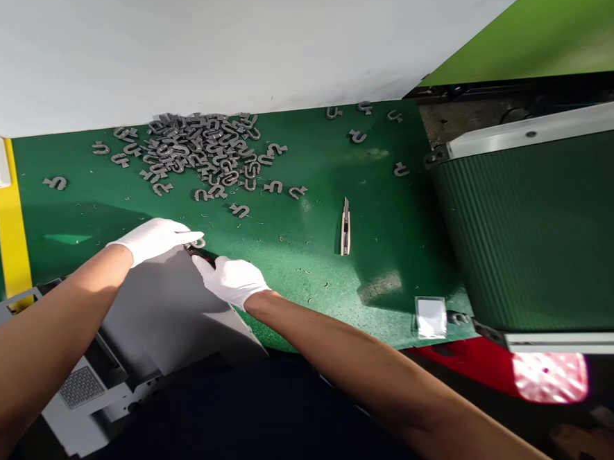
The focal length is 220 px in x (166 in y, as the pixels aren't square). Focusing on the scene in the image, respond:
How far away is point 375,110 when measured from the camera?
1.910ft

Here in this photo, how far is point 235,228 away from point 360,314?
0.357 meters

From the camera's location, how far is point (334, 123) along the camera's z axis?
547mm

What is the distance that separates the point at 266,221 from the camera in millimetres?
474

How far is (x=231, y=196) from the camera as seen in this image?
1.481 feet

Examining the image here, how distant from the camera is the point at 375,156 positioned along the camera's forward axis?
1.868 feet

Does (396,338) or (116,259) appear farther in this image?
(396,338)

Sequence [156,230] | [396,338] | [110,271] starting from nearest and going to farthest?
[110,271], [156,230], [396,338]

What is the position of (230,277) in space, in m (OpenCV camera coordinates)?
(-0.124, 0.102, 0.340)

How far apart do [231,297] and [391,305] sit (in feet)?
1.221

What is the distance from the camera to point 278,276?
0.455 meters

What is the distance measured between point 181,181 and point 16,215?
35.4 centimetres

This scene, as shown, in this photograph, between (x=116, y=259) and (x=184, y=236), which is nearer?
(x=116, y=259)

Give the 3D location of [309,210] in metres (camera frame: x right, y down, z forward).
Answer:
(0.002, -0.056, 0.507)

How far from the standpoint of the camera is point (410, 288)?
1.884 feet

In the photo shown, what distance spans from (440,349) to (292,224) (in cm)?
160.4

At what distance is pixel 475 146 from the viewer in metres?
0.457

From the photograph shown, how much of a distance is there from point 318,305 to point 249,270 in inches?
7.52

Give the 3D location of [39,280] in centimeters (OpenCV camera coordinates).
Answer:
(-53.5, 14.0, 32.0)

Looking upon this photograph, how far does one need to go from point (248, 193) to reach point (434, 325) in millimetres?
556

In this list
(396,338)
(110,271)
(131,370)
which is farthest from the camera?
(396,338)

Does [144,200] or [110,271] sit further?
[144,200]

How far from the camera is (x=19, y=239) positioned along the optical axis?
30.9 centimetres
